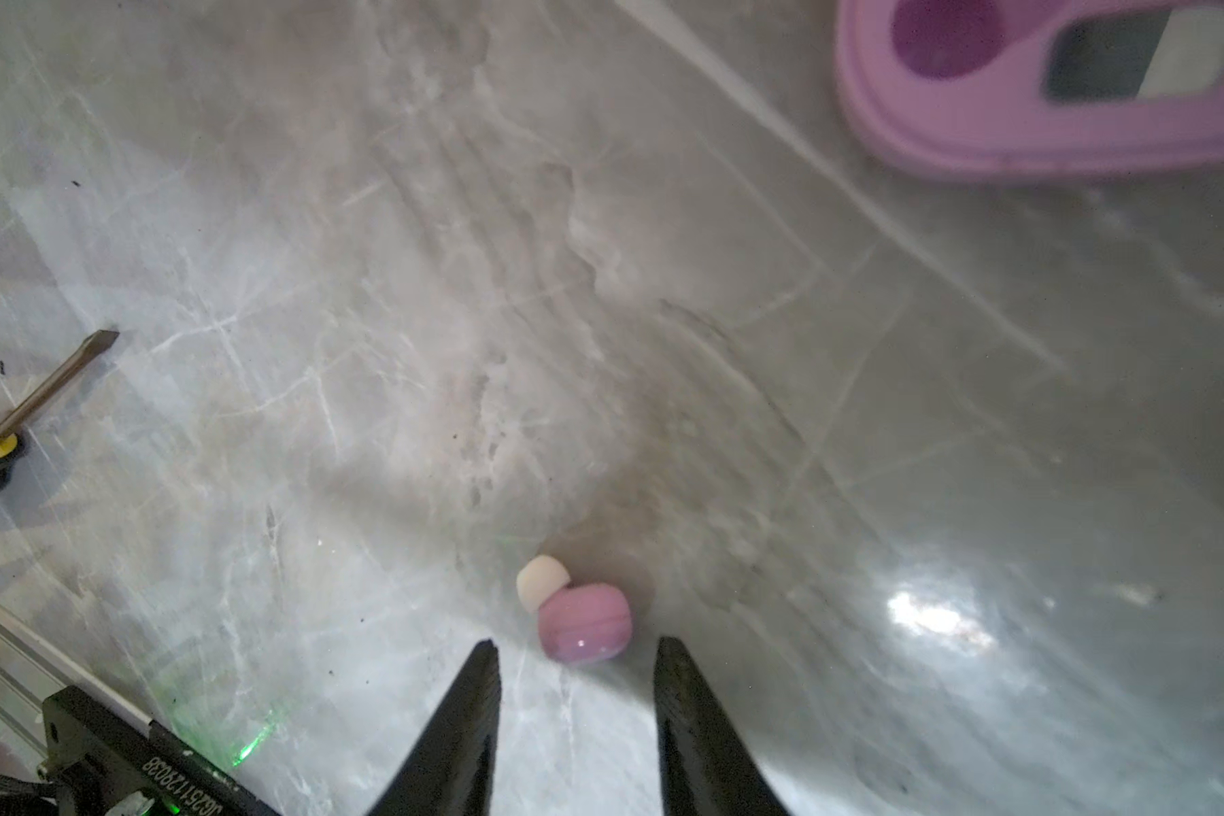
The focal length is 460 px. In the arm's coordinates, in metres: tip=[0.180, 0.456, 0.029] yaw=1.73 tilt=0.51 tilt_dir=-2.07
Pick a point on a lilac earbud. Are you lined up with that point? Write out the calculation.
Lilac earbud: at (583, 620)
Spot straight below the gripper: (569, 661)
Error right in the picture ≈ 0.002 m
Error up in the picture ≈ 0.008 m
Picture right, in the arm's axes = (cos(yaw), sin(yaw)) = (cos(1.73), sin(1.73)) = (-0.159, 0.987)
Picture up, in the arm's axes = (-sin(yaw), cos(yaw)) = (-0.987, -0.159)
Move = error right × picture right + error up × picture up = 0.002 × (-0.159, 0.987) + 0.008 × (-0.987, -0.159) = (-0.008, 0.001) m
Goal = tip + move = (0.180, 0.456) + (-0.008, 0.001) = (0.172, 0.457) m
Length of the move = √((-0.008)² + 0.001²) = 0.008 m
Lined up (within 0.02 m)? 0.008 < 0.02, so yes
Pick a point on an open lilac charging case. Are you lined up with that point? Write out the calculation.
Open lilac charging case: at (1021, 127)
Spot straight below the gripper: (569, 661)
Error right in the picture ≈ 0.061 m
Error up in the picture ≈ 0.087 m
Picture right, in the arm's axes = (cos(yaw), sin(yaw)) = (cos(1.73), sin(1.73)) = (-0.159, 0.987)
Picture up, in the arm's axes = (-sin(yaw), cos(yaw)) = (-0.987, -0.159)
Move = error right × picture right + error up × picture up = 0.061 × (-0.159, 0.987) + 0.087 × (-0.987, -0.159) = (-0.096, 0.046) m
Goal = tip + move = (0.180, 0.456) + (-0.096, 0.046) = (0.084, 0.502) m
Length of the move = √((-0.096)² + 0.046²) = 0.106 m
Lined up (within 0.02 m)? 0.106 ≥ 0.02, so no
